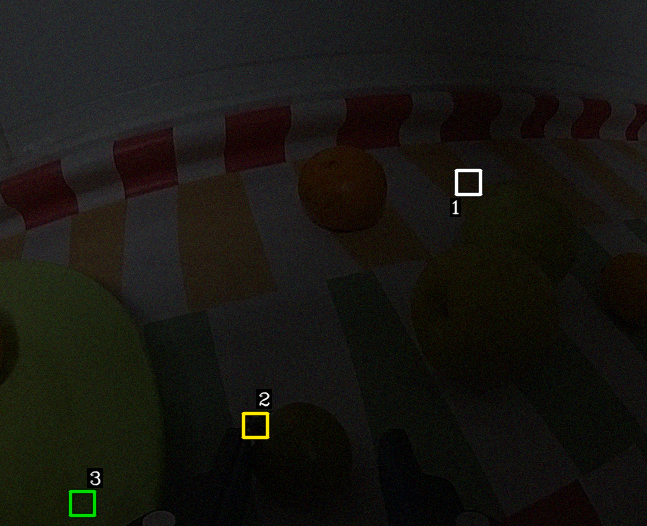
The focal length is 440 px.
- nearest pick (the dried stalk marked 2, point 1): The dried stalk marked 2.
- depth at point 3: 9.8 cm.
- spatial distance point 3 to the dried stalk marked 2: 5.9 cm.
